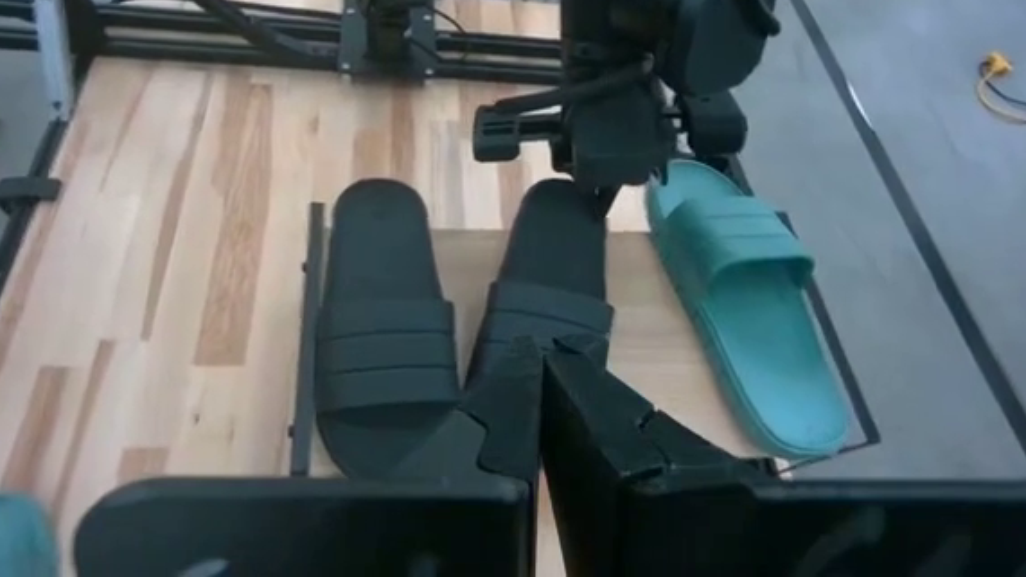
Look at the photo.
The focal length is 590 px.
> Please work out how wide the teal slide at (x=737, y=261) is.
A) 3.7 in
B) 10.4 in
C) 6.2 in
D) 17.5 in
A
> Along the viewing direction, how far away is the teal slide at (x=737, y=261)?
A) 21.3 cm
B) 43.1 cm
B
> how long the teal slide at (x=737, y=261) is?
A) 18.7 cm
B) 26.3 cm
B
